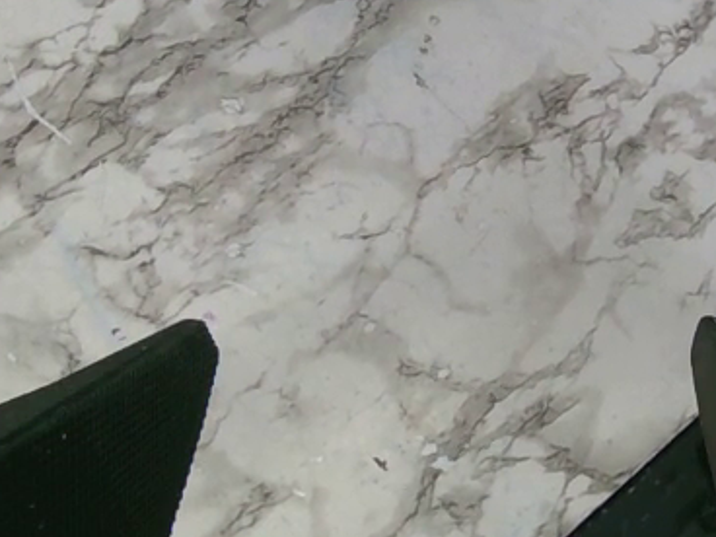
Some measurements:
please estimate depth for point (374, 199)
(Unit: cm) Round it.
43
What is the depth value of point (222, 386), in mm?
392
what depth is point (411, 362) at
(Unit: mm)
424
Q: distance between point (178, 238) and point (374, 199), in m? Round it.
0.10
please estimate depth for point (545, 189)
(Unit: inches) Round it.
18
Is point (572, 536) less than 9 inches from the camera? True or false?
False.
